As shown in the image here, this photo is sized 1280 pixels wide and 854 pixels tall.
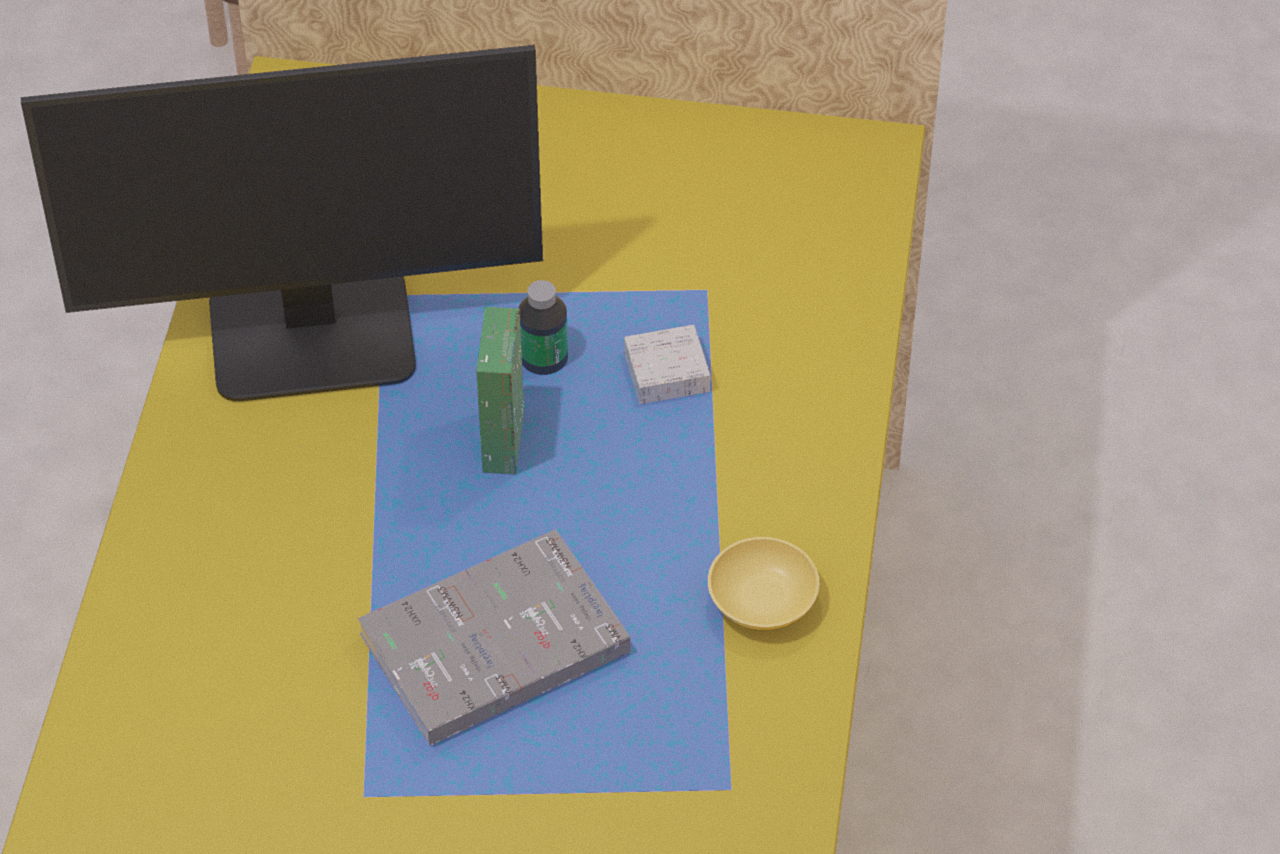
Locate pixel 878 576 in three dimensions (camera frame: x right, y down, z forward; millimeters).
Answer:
(310, 194, 4111)

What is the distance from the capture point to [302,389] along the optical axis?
11.316 ft

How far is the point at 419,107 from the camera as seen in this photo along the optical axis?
3.254m

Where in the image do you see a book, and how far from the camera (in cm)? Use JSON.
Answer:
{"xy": [493, 636], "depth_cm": 322.0}

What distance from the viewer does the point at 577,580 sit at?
326.4cm

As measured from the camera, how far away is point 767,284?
3559 millimetres

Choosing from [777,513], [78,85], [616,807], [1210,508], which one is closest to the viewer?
[616,807]

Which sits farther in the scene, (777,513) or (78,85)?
(78,85)

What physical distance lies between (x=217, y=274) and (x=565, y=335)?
0.382 metres

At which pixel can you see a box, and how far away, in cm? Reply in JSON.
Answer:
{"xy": [667, 364], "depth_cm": 344.5}

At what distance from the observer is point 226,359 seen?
11.402 ft

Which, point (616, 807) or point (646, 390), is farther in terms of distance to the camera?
point (646, 390)

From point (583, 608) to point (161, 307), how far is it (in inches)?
53.49

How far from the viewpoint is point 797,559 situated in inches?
129.54

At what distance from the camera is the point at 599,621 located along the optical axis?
3.231 m

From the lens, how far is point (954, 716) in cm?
397.4

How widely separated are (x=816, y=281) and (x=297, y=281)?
1.921 ft

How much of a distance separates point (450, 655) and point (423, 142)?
53.7 cm

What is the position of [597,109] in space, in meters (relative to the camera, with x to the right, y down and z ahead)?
(-0.050, -0.375, 3.733)
